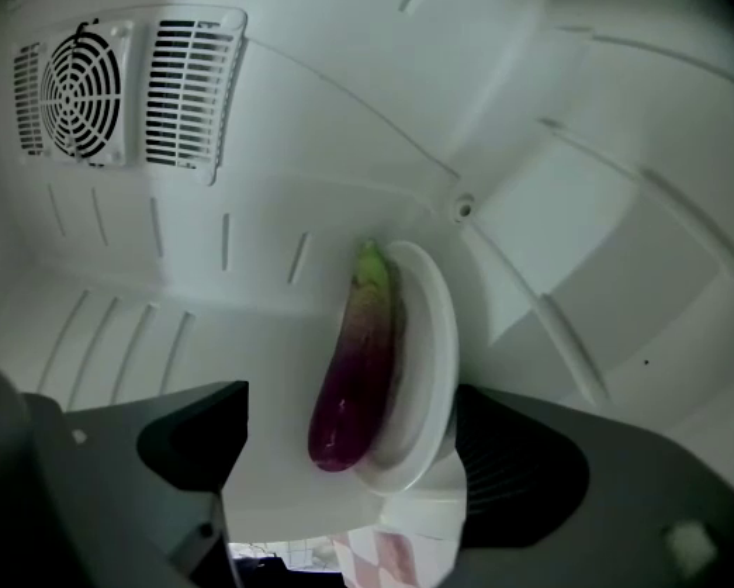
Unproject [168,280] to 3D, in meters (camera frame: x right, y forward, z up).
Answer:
(-0.190, 0.155, 0.012)

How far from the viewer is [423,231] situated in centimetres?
15.5

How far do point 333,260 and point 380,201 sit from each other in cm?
6.4

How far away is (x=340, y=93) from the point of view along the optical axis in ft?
0.293

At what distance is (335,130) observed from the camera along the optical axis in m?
0.105

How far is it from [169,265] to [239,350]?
0.104 meters

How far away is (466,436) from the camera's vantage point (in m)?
0.092

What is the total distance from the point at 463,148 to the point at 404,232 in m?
0.074

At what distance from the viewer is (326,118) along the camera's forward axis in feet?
0.324

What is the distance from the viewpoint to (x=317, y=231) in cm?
15.5

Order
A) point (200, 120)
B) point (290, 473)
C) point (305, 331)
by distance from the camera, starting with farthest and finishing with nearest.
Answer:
point (305, 331) → point (290, 473) → point (200, 120)

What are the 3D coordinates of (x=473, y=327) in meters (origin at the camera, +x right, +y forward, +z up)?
(0.059, 0.112, -0.018)

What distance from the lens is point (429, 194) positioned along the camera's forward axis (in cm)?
14.2

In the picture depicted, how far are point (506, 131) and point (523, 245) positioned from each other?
6.9cm

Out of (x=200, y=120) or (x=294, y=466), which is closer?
(x=200, y=120)

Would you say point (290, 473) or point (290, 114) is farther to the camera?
point (290, 473)

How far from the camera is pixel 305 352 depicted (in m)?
0.210
